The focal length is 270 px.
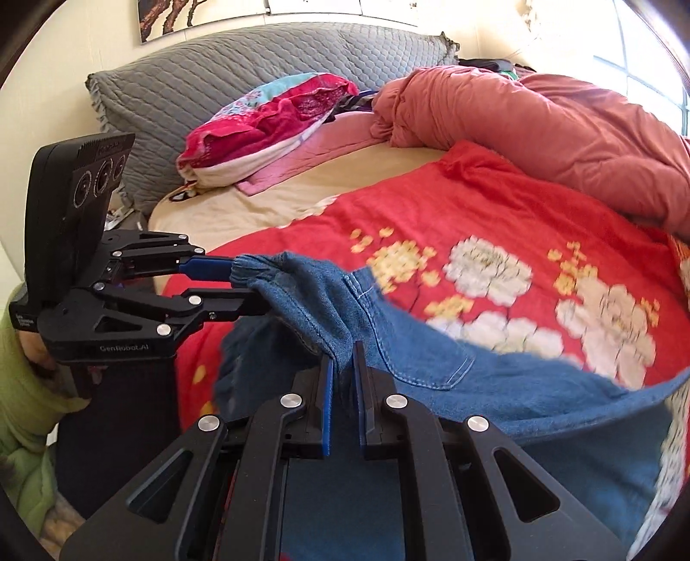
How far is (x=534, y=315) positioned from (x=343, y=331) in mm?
223

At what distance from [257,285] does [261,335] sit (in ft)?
0.21

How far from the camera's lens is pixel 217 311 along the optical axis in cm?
13.2

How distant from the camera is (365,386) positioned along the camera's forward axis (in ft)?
0.29

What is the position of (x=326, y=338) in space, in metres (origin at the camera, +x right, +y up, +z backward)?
(-0.008, -0.025, -0.119)

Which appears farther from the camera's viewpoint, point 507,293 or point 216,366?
point 507,293

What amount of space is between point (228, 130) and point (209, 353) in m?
0.53

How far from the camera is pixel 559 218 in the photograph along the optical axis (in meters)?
0.32

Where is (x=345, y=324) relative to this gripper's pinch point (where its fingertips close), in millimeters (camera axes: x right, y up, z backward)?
(0, 16, -1)

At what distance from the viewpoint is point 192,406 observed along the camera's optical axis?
0.20 meters

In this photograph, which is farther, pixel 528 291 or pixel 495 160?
pixel 495 160

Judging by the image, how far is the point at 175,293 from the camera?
0.30m

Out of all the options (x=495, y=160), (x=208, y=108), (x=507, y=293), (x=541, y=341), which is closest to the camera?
(x=541, y=341)

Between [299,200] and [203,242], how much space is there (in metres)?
0.21

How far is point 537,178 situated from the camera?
384 mm

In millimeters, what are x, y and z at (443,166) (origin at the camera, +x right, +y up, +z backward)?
(215, 251, -501)

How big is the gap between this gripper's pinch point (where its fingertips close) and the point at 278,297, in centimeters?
4.8

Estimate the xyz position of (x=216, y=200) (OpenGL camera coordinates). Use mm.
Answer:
(-312, 206, -578)

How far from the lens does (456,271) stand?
0.947 feet

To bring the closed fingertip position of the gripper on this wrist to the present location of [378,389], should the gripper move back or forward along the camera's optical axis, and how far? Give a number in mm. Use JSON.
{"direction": "back", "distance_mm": 40}

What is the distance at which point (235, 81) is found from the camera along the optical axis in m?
0.70

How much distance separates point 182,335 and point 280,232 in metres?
0.30

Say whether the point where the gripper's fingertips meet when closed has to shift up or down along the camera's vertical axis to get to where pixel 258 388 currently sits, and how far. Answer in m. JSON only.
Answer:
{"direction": "down", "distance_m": 0.039}

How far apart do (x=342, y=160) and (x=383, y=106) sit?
254 millimetres

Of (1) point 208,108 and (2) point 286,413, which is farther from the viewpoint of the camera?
(1) point 208,108

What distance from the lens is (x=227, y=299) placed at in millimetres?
141

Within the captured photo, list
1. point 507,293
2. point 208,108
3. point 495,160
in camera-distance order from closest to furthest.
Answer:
point 507,293
point 495,160
point 208,108
